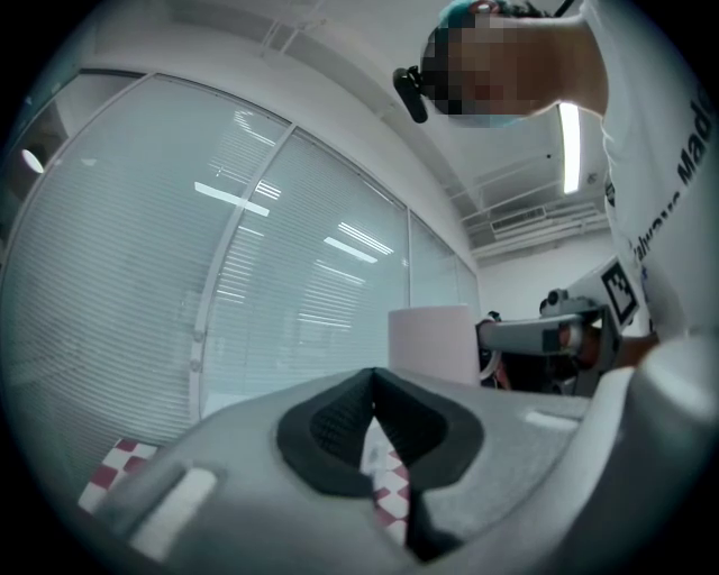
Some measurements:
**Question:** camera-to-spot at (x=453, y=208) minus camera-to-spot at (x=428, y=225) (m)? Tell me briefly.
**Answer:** 0.92 m more distance.

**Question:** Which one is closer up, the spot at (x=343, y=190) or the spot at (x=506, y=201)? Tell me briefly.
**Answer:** The spot at (x=343, y=190), it seems.

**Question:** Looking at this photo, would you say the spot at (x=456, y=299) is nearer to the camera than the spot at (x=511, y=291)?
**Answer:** yes

